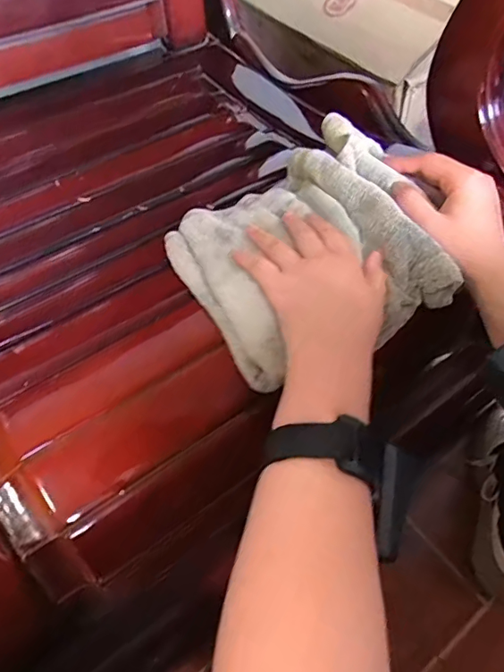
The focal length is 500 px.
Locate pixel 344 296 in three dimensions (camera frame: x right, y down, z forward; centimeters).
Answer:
(6.6, -2.8, 35.5)

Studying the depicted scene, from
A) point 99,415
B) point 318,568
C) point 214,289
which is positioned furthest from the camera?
point 214,289

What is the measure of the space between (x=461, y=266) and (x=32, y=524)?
34.6 cm

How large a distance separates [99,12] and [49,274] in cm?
42.2

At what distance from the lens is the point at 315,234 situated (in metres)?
0.397

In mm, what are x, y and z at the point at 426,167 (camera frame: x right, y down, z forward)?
(143, -138, 407)

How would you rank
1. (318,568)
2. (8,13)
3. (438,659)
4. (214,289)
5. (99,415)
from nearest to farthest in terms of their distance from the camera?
1. (318,568)
2. (99,415)
3. (214,289)
4. (438,659)
5. (8,13)

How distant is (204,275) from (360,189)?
0.153m

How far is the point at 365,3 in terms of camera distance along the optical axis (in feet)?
3.002

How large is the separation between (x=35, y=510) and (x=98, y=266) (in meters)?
0.239

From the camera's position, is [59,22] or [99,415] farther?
[59,22]

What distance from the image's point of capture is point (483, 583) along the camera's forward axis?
612 millimetres

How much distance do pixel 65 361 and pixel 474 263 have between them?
31.8 cm

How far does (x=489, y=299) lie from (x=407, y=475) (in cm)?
32.7

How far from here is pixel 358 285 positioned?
1.188 ft

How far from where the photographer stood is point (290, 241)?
403 mm

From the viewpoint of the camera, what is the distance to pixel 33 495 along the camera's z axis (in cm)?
30.6

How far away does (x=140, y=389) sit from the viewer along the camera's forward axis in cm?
35.6

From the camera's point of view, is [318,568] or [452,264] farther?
[452,264]

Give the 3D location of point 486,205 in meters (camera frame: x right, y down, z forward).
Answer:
(0.186, -0.104, 0.395)

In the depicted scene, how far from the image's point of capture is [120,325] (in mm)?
387

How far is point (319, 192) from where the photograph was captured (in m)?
0.453

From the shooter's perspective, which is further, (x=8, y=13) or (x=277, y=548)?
(x=8, y=13)
